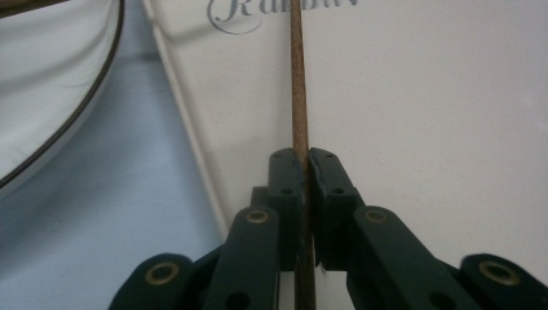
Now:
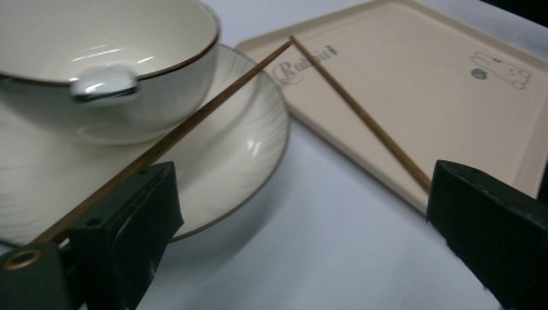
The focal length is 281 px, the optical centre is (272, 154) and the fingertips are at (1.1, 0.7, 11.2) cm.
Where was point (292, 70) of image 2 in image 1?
[250, 8]
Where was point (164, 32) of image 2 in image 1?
out of view
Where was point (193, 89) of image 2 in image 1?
out of view
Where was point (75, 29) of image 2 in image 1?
out of view
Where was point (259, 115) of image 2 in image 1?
[83, 79]
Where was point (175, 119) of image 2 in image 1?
out of view
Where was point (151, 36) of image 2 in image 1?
out of view
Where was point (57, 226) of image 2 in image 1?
out of view
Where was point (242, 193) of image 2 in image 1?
out of view
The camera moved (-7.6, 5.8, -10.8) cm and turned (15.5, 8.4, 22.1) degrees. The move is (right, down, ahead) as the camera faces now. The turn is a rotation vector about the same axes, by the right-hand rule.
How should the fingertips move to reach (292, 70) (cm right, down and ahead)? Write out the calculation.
Same point in image 1: (250, 8)
Lens distortion: small
Without the rotation = (250, 8) rotated by (-15.5, -8.4, -22.1) degrees = (175, 115)
Parallax in x = 175 − 292 = -117 px
Pixels from centre = 175 − 272 = -97 px
Depth = (focal length × move right − pixels from centre × move ahead) ÷ parallax = (281 × (-7.6) − (-97) × (-10.8)) ÷ (-117) = (-2135.6 − 1047.6) ÷ (-117) = -3183.2 ÷ (-117) = 27.2 cm
Right of the camera = (x − centre x) × depth ÷ focal length = (292 − 272) × 27.2 ÷ 281 = 1.9 cm
Down from the camera = (y − centre y) × depth ÷ focal length = (70 − 154) × 27.2 ÷ 281 = -8.1 cm
Offset = (right, down, depth) − fingertips = (1.9, -8.1, 27.2) − (1.1, 0.7, 11.2) = (0.8, -8.8, 16.0) cm
Between the fingers? no
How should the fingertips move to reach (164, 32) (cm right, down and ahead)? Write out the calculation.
Same point in image 1: out of view, so can't triangulate
Estimated depth ≈ 17.9 cm
Right of the camera = (x − centre x) × depth ÷ focal length = (164 − 272) × 17.9 ÷ 281 = -6.9 cm
Down from the camera = (y − centre y) × depth ÷ focal length = (32 − 154) × 17.9 ÷ 281 = -7.8 cm
Offset = (right, down, depth) − fingertips = (-6.9, -7.8, 17.9) − (1.1, 0.7, 11.2) = (-8.0, -8.5, 6.7) cm
Between the fingers? no
